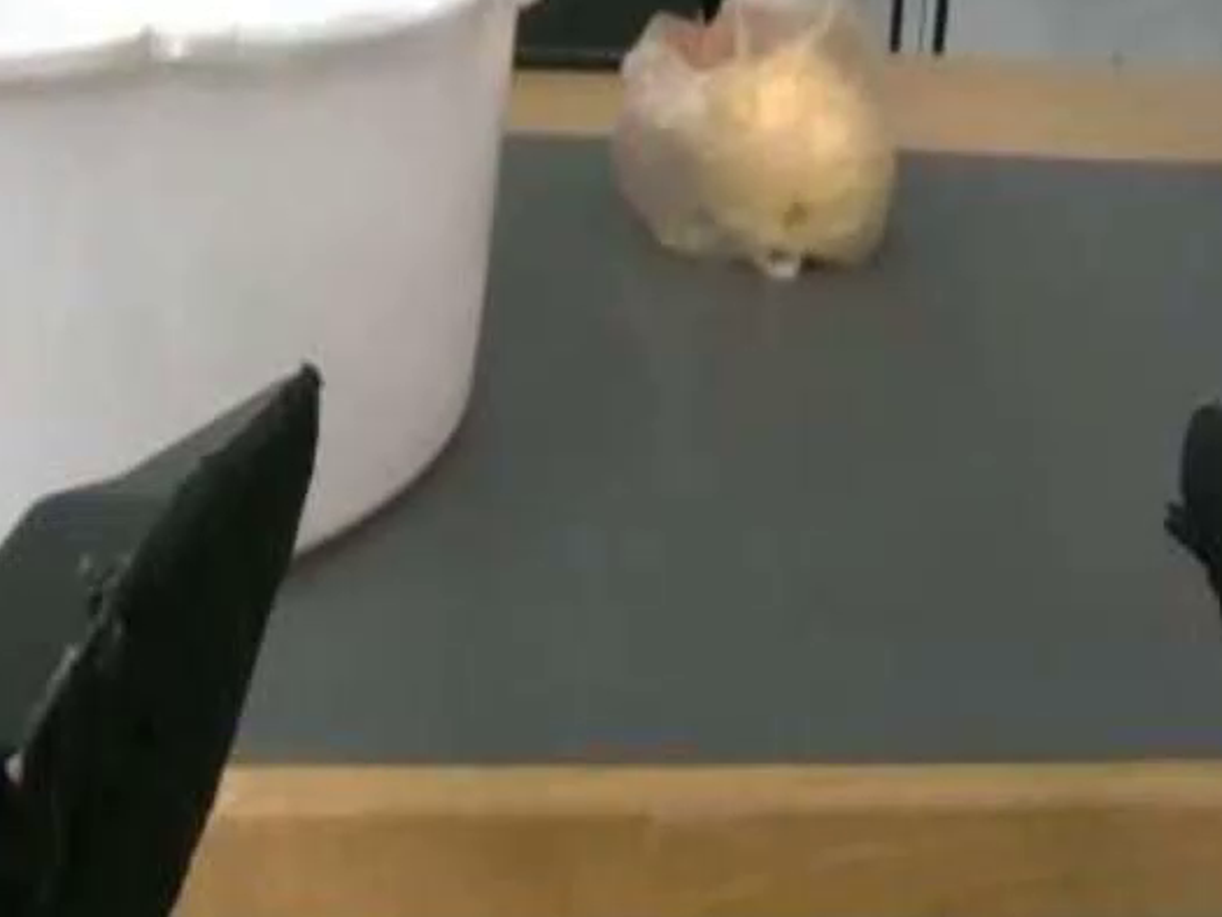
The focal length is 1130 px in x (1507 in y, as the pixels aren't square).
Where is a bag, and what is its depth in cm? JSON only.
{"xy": [750, 131], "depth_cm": 39.0}
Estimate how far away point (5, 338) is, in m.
0.19
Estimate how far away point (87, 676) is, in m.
0.09
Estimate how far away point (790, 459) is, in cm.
29.5
